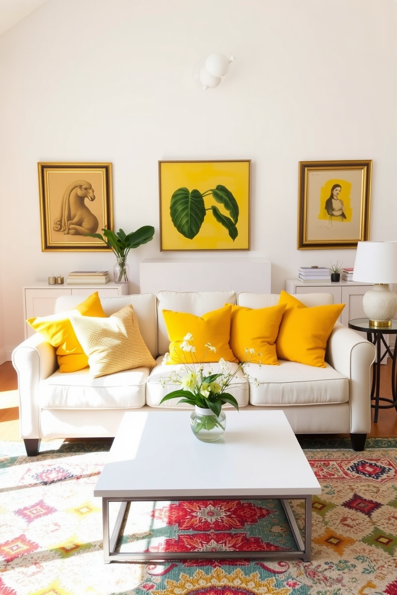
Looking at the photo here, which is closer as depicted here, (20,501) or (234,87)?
(20,501)

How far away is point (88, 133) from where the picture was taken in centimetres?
510

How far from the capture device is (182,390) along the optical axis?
242 cm

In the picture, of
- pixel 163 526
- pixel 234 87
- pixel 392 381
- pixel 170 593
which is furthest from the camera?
pixel 234 87

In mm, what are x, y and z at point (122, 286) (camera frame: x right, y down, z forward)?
(-695, -97, 4961)

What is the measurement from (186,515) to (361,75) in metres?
4.29

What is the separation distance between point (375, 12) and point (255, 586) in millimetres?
4938

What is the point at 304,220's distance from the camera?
524 centimetres

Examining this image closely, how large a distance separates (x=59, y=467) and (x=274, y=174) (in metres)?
3.38

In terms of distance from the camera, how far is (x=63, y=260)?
528 cm

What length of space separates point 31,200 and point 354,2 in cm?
351

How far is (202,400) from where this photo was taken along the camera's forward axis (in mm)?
2404

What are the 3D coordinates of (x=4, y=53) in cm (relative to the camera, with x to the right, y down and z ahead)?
(-178, -224, 499)

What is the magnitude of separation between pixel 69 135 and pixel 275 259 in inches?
89.9

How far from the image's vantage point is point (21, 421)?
314cm

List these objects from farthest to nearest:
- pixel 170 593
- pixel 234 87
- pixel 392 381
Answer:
pixel 234 87
pixel 392 381
pixel 170 593

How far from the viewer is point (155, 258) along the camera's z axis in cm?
527

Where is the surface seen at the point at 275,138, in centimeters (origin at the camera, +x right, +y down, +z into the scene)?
(73, -150, 513)

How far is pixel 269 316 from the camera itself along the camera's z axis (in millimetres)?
3496

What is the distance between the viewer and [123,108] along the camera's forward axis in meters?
5.07

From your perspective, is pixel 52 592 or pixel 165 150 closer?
pixel 52 592

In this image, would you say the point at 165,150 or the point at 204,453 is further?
the point at 165,150

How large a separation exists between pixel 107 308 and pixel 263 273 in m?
1.77
